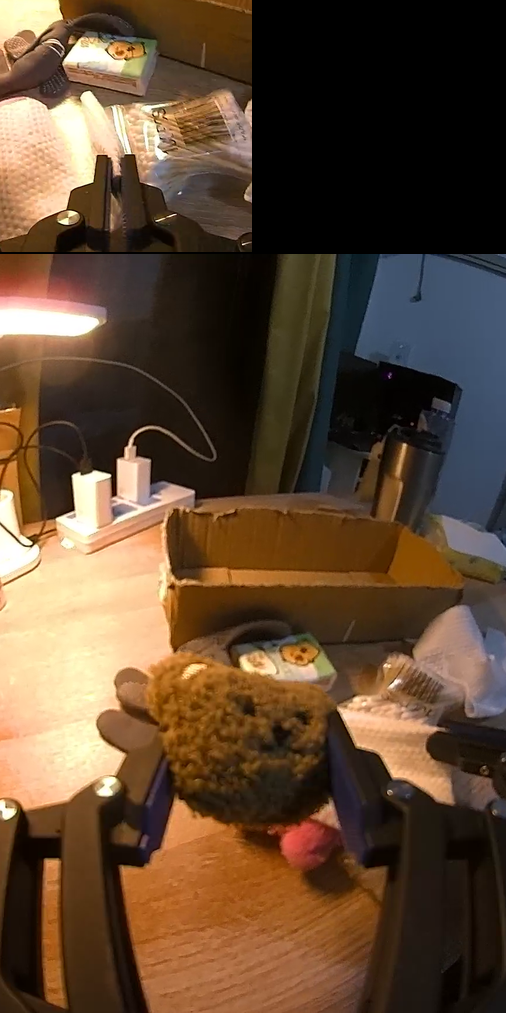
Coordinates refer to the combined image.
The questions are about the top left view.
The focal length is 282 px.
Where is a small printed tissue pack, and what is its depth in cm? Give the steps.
Location: (111, 59)
Opposite edges: (104, 87), (115, 35)
Size in the image = √((115 - 104)² + (87 - 35)²) = 53 px
Actual size ≈ 4.3 cm
Distance from the camera = focal length × actual size / size in the image = 282 × 4.3 / 53 = 22.9 cm
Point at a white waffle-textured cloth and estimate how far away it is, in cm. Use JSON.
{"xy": [27, 160], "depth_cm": 13.8}
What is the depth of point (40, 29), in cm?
29.4
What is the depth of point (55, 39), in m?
0.226
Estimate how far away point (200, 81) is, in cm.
22.1
